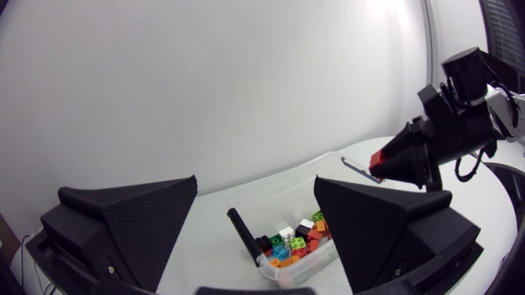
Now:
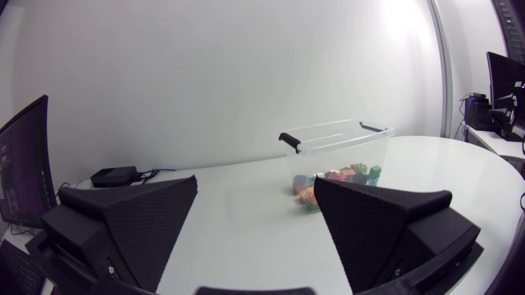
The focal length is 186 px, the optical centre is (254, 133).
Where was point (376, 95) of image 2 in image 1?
[353, 96]
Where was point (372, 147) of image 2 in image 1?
hidden
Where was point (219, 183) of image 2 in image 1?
hidden
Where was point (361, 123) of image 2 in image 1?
[343, 159]
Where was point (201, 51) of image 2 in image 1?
[117, 59]
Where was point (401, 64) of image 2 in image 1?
[382, 56]
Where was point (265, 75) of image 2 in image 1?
[206, 85]
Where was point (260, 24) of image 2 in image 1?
[198, 9]
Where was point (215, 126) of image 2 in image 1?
[149, 159]
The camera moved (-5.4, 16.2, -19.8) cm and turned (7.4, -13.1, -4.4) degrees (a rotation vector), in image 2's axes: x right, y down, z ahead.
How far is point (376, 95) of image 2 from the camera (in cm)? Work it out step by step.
Same point in image 1: (353, 96)
Lens distortion: too large to triangulate
Depth by eye ≈ 79.2 cm
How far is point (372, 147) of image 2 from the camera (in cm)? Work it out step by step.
Same point in image 1: hidden, so can't triangulate
Depth by eye ≈ 38.6 cm
